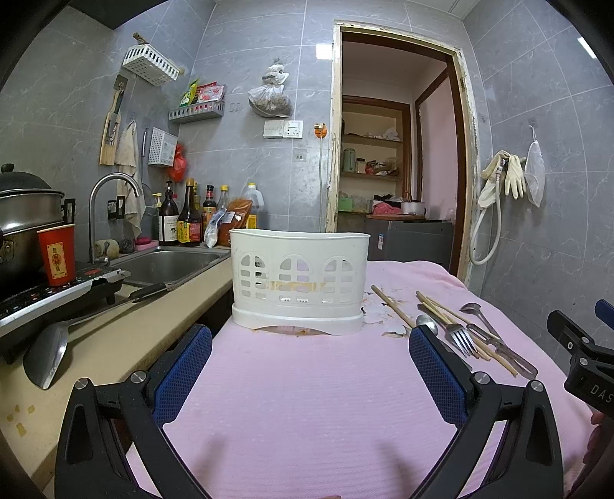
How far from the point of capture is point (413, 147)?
1959mm

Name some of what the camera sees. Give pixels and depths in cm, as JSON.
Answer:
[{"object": "pink cloth", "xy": [307, 384], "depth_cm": 20.6}, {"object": "white utensil holder", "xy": [299, 282], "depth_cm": 28.9}]

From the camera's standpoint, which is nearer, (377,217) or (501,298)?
(501,298)

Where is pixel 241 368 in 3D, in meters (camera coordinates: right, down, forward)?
(-0.070, 0.115, 0.221)

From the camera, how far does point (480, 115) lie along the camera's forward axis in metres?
0.815

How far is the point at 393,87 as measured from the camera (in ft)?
6.028

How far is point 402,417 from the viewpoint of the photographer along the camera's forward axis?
157 mm

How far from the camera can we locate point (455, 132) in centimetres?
122.0

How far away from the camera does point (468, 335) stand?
26.0cm

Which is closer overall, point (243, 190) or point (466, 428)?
point (466, 428)

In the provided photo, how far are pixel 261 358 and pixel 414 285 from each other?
40.2cm

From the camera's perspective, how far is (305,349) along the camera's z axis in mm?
267

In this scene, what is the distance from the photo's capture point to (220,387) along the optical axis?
18.7 cm

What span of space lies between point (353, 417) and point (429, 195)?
6.576 feet

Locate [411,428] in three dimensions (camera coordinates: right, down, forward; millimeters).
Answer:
(85, 139, 142)

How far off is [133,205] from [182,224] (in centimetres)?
21.2

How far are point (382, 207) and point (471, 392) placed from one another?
6.859 ft

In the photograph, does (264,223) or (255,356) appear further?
(264,223)
